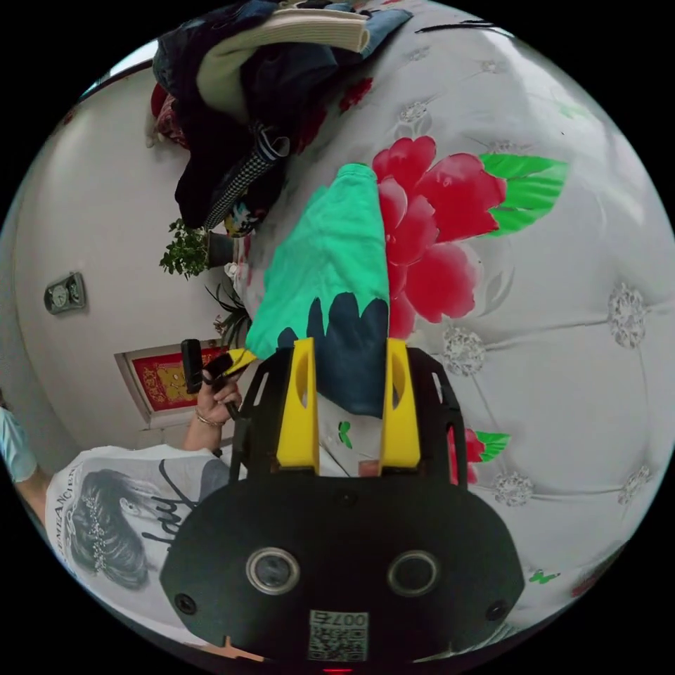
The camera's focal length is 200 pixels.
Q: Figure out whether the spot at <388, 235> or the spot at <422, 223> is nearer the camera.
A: The spot at <422, 223>
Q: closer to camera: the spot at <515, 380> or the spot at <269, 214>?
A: The spot at <515, 380>
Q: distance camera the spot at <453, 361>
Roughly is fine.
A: 0.17 m
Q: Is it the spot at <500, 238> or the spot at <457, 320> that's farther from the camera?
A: The spot at <457, 320>
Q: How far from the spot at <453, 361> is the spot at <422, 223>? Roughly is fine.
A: 0.14 m
